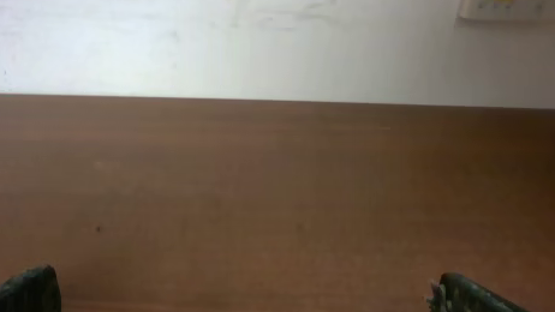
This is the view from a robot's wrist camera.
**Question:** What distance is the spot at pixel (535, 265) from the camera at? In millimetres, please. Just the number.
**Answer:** 356

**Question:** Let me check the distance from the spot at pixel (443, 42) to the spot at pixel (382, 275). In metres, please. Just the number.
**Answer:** 0.42

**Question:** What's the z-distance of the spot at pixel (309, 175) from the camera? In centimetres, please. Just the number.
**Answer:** 45

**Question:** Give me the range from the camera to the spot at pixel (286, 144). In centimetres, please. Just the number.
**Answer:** 51

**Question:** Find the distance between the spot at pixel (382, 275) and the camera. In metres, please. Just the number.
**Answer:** 0.33

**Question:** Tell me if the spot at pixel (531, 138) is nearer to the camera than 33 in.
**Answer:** Yes

